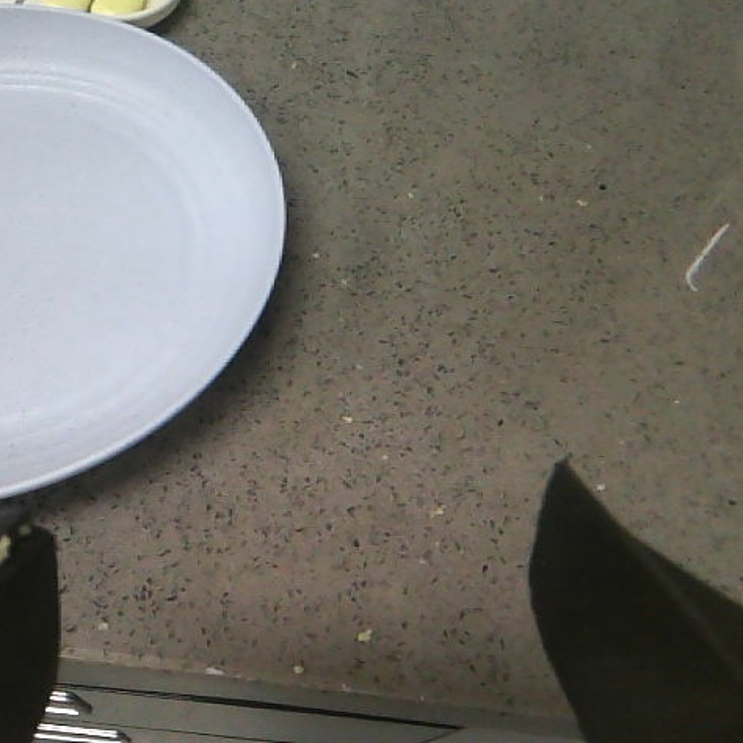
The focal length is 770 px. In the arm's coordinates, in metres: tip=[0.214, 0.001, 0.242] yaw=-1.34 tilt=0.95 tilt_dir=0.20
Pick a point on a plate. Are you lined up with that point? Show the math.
Plate: pixel (33, 209)
Spot straight below the gripper: (277, 709)
Offset right in the picture ≈ -0.097 m
Offset up in the picture ≈ 0.183 m
Picture right, in the arm's axes = (cos(yaw), sin(yaw)) = (cos(-1.34), sin(-1.34)) = (0.229, -0.973)
Picture up, in the arm's axes = (-sin(yaw), cos(yaw)) = (0.973, 0.229)
Move = offset right × picture right + offset up × picture up = -0.097 × (0.229, -0.973) + 0.183 × (0.973, 0.229) = (0.156, 0.136) m
Target = tip + move = (0.214, 0.001) + (0.156, 0.136) = (0.370, 0.137) m
Length of the move = √(0.156² + 0.136²) = 0.207 m
Lined up (within 0.02 m)? 0.207 ≥ 0.02, so no
